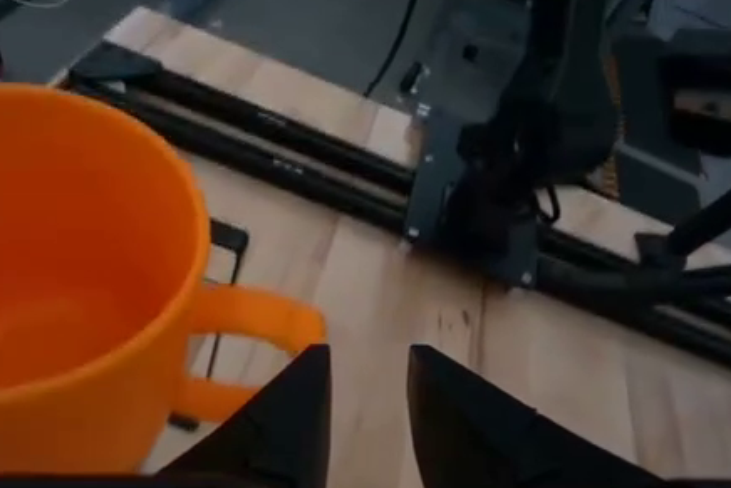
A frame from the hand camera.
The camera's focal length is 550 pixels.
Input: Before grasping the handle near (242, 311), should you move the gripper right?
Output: Nope
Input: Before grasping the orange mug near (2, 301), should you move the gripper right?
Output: Nope
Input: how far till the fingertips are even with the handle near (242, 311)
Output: Around 4.0 centimeters
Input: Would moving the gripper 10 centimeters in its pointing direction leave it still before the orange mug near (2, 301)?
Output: Nope
